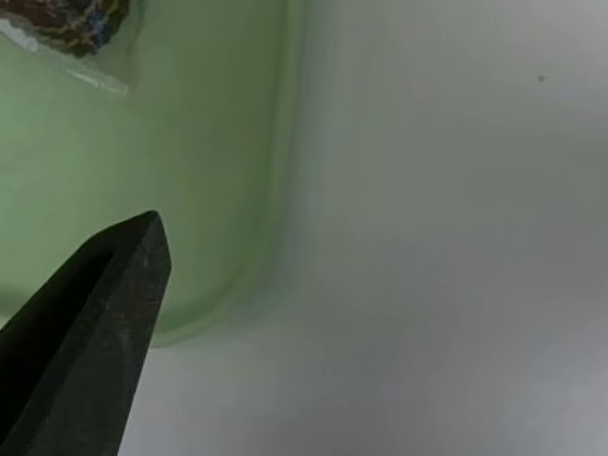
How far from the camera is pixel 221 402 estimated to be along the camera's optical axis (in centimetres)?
23.3

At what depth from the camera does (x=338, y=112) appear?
222 millimetres

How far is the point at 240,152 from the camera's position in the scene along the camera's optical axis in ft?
0.75

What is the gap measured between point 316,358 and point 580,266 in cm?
6.7

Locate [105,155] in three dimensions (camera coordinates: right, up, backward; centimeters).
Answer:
(-4.7, 1.7, -23.7)

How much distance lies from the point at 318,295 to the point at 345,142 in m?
0.04

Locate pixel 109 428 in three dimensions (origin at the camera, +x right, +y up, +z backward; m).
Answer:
(-0.020, -0.022, -0.101)

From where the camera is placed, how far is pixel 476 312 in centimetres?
21.5

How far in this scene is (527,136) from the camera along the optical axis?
0.21 metres

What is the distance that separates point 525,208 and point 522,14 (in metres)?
0.04

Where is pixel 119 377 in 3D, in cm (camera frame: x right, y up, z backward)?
(-2.0, -1.7, -10.5)

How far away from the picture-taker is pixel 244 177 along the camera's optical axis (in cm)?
22.7

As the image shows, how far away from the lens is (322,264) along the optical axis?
0.22 metres

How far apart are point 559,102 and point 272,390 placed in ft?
0.32

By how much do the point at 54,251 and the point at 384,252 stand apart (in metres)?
0.08

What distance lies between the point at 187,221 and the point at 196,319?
0.02 m

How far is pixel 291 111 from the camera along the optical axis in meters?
0.22

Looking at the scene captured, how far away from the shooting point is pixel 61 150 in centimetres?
24.0
